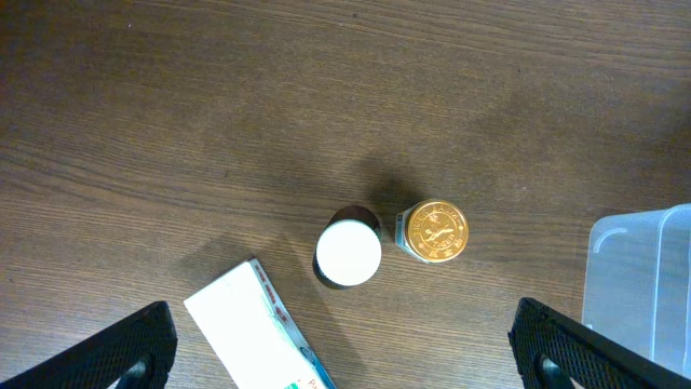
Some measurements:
Is a gripper opening of 7 centimetres wide enough to fit around the white cap at column 349, row 246? Yes or no?
Answer:
Yes
Relative to the gold-lidded jar at column 433, row 231, where is the white cap at column 349, row 246 along the camera's left/right, up/down and forward/back axes? [centimeters] Roughly is fine. Positive means right and down and forward.
Answer:
-5, +0, -6
